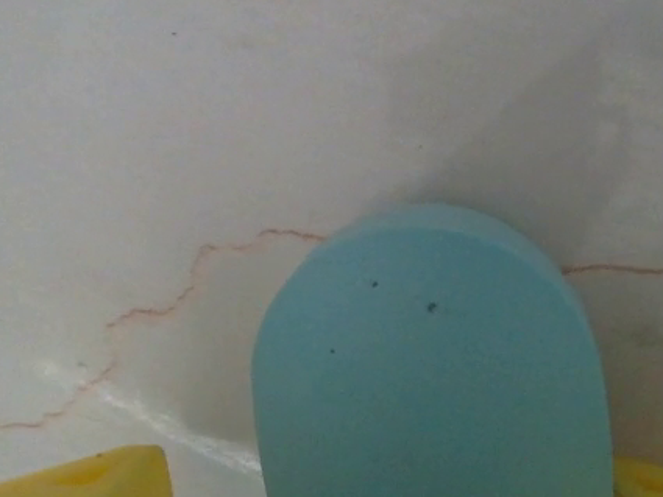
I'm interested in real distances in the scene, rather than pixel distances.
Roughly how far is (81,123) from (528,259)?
0.067m

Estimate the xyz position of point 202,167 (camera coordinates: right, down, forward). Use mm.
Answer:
(-19, -12, 90)

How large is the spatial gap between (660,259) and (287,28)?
59 mm

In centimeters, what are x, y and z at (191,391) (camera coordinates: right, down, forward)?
(-2.3, 2.3, 10.0)

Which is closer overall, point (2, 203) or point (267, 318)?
point (267, 318)

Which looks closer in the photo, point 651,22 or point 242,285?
point 651,22

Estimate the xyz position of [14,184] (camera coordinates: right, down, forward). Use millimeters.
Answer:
(-50, -10, 98)

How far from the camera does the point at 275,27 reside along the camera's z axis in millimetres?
83

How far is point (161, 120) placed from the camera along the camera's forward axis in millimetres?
90

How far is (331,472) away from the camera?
0.076 metres

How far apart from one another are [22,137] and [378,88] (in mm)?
56

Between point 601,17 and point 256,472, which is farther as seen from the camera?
point 256,472

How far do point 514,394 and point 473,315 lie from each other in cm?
1.0

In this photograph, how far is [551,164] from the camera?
7.9 centimetres

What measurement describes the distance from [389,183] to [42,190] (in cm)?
5.5

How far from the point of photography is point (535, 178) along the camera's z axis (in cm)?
8.0

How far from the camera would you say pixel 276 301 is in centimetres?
7.6

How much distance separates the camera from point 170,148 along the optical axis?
0.298 ft

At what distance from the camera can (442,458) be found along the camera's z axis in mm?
72

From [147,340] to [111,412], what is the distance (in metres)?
0.016

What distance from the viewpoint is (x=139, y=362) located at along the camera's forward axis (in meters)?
0.101
